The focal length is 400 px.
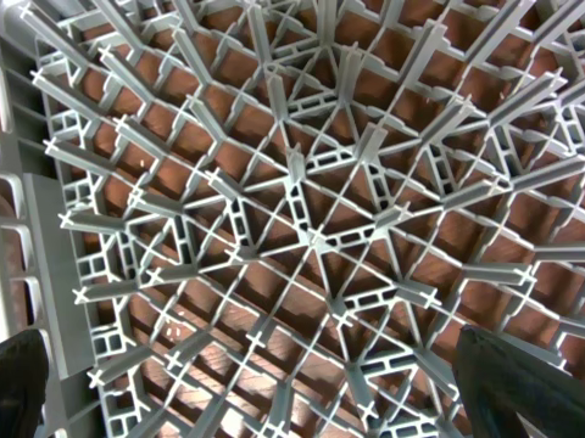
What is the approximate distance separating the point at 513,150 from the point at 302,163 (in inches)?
6.31

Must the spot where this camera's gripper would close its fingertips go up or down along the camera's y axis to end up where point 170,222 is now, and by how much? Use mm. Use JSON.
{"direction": "up", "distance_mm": 32}

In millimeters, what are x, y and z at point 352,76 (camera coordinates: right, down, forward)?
(42, -101, 284)

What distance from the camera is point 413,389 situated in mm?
312

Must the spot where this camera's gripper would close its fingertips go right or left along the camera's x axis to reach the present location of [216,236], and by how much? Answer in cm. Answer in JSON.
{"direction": "left", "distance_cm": 5.3}

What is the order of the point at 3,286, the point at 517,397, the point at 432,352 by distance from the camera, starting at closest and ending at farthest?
1. the point at 517,397
2. the point at 3,286
3. the point at 432,352

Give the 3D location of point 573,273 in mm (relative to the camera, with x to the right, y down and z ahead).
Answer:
(207, 40, 312)

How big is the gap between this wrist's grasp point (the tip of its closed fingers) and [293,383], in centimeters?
24.4

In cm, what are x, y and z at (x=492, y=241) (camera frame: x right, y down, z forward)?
(15.1, 1.7, 31.4)

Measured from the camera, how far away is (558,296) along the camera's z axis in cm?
31.3

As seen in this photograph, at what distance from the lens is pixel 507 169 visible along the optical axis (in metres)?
0.311

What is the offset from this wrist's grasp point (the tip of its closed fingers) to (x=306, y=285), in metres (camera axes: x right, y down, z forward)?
(0.020, 0.019, 0.224)

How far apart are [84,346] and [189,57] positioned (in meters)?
0.244

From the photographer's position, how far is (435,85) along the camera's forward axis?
1.088 ft

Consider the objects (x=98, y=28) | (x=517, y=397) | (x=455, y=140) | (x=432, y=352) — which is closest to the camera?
(x=517, y=397)

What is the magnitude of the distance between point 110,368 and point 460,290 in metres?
0.254

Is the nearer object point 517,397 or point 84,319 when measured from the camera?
point 517,397

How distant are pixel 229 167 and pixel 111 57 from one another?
0.403 ft

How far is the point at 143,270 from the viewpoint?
321mm

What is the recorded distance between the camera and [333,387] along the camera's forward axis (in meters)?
0.318

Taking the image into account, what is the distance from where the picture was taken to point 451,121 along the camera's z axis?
0.947ft

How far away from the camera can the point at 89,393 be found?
30.7cm

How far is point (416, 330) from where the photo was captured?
31.1cm

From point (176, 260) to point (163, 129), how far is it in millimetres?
117

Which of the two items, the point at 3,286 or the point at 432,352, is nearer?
the point at 3,286

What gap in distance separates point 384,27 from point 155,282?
278mm
